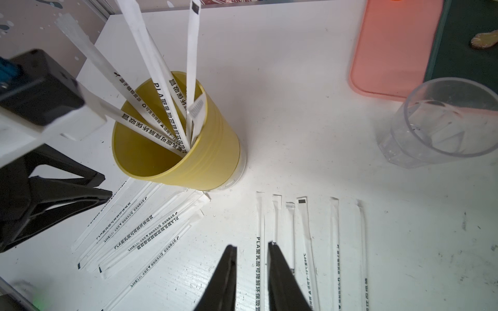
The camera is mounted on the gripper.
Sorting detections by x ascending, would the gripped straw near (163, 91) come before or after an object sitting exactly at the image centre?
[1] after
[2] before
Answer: [2]
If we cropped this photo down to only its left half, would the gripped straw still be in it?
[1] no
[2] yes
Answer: [2]
